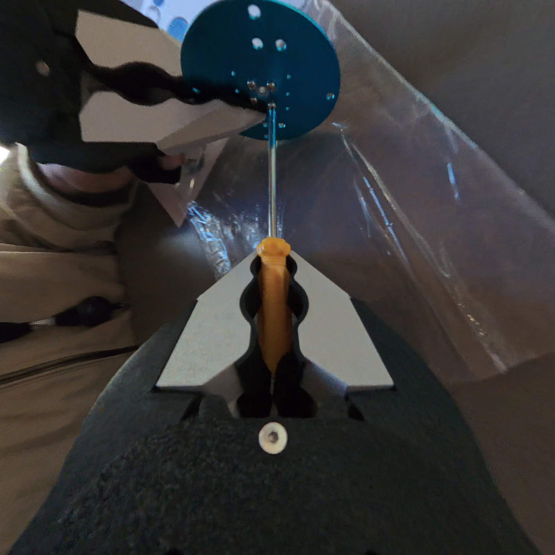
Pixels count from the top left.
Relative to the camera, the spot at pixel (151, 136) sits at a depth of 129 mm.
The distance between the lens and the spot at pixel (381, 373) is 67 mm.
The range from the camera to the spot at pixel (11, 103) is 122 mm.
